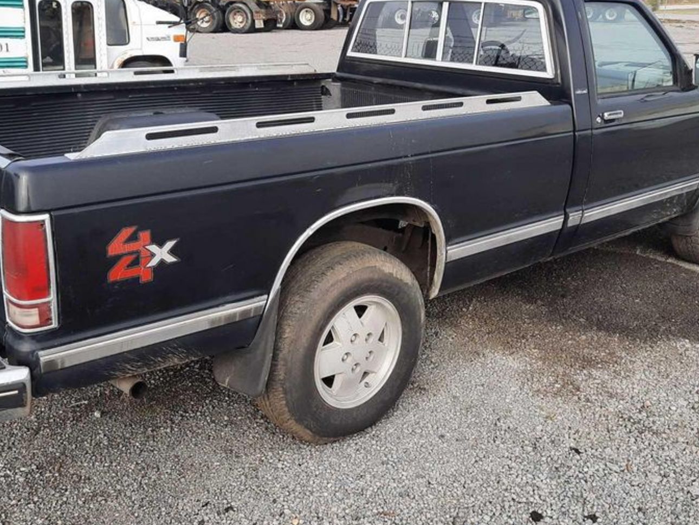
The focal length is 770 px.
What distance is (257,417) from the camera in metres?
3.52

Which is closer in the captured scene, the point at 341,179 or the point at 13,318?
the point at 13,318

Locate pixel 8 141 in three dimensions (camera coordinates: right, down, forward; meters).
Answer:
(-1.71, -0.60, 3.75)

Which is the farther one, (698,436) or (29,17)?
(29,17)

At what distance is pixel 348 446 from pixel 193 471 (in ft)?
2.18

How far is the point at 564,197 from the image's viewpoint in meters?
4.02

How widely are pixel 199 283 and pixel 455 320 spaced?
226cm

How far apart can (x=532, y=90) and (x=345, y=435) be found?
201 centimetres

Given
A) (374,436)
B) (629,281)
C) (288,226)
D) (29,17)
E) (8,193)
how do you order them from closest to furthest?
(8,193) < (288,226) < (374,436) < (629,281) < (29,17)

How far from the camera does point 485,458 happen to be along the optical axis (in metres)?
3.29

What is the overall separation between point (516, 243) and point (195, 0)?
87.7 feet

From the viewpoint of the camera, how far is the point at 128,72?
4478 millimetres

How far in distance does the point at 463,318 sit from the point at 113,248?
2645mm

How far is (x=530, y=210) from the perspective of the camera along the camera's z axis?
3.85m

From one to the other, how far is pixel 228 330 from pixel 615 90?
2.68 m

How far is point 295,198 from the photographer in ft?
9.27

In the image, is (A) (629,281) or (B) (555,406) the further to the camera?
(A) (629,281)

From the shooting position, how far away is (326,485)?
3094 millimetres

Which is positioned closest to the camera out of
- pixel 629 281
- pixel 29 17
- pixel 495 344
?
pixel 495 344

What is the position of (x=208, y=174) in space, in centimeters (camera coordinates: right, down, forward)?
(-48, -30, 256)

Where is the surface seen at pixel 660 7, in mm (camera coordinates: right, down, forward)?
(20667, -16955, 50801)

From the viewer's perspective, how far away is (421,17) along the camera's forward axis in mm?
4567

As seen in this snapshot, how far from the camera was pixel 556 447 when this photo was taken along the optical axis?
337 centimetres
